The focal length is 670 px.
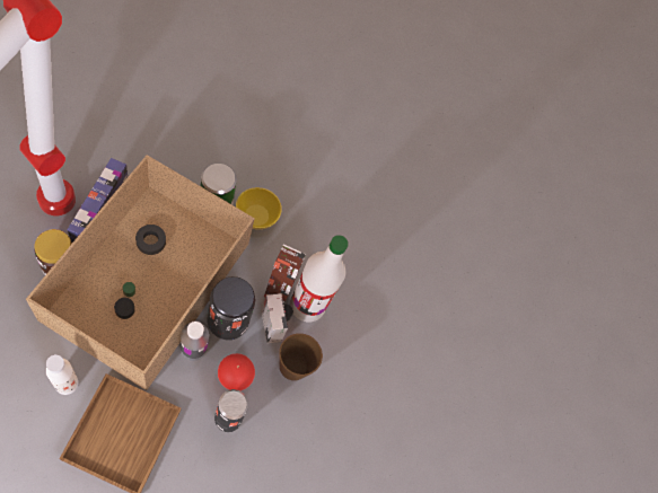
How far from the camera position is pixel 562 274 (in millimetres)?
1581

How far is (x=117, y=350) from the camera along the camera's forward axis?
1287 mm

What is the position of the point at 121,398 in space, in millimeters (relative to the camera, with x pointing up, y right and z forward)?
(-291, -396, 1249)

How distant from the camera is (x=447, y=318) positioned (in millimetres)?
1473

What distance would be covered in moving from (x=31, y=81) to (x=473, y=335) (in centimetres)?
99.9

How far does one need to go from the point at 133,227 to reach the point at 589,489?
3.486 ft

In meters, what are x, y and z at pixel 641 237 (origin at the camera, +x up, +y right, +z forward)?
(0.020, 0.731, 1.672)

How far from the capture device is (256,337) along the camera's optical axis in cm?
136.3

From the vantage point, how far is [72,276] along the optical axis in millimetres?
1318

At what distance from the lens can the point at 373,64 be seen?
173.9 cm

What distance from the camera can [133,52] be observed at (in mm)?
1606

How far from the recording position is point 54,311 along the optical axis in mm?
1293

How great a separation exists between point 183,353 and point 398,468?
0.473m

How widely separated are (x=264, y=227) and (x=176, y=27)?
60.8 centimetres

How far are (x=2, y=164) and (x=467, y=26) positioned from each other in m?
1.236

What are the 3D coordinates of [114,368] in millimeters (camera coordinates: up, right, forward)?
(-235, -412, 1259)

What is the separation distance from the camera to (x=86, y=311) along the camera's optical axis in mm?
1306

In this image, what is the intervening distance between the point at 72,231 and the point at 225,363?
394 millimetres
